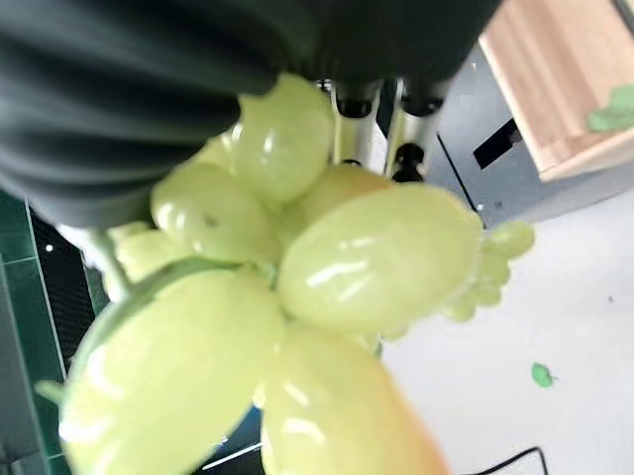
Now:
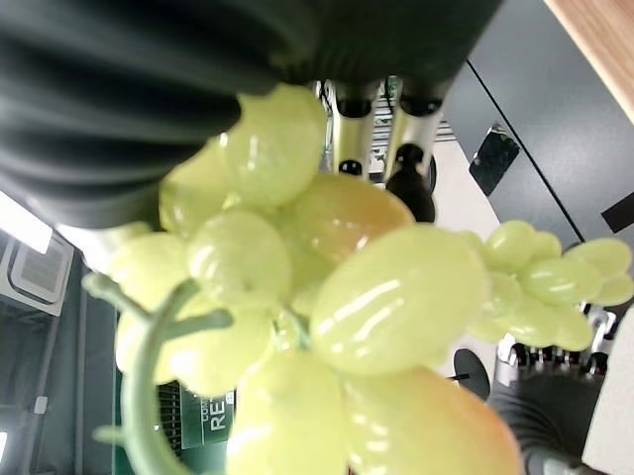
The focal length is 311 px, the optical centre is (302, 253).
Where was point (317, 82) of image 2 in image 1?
on the gripper
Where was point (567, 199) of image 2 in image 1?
[448, 140]
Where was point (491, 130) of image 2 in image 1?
hidden
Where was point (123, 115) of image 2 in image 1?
on the gripper
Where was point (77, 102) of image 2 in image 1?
on the gripper
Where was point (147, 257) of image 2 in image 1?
moved
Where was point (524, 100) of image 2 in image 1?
hidden
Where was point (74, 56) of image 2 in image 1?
on the gripper
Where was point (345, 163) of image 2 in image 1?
on the gripper
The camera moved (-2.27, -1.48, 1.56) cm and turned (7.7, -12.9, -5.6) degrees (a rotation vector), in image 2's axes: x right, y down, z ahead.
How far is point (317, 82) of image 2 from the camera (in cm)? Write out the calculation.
Match in image 1: it moves with the camera, so can't triangulate
Depth ≈ 7.6 cm
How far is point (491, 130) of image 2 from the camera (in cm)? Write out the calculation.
Match in image 1: hidden, so can't triangulate
Depth ≈ 75.8 cm
